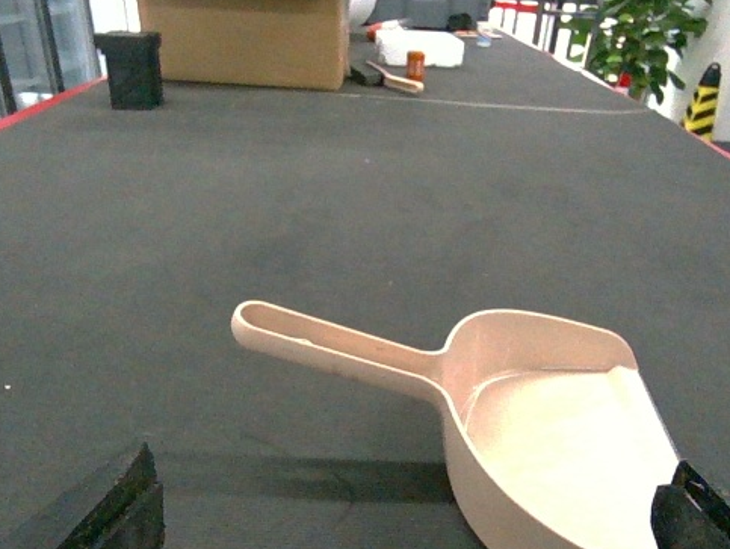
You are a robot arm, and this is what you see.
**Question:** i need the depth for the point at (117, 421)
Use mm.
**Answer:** 396 millimeters

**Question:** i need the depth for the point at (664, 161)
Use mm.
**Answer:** 1039 millimeters

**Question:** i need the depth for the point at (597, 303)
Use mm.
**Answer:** 579 millimeters

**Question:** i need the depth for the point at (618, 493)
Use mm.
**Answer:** 347 millimeters

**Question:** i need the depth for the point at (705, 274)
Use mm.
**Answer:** 652 millimeters

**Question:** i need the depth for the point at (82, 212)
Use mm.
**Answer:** 738 millimeters

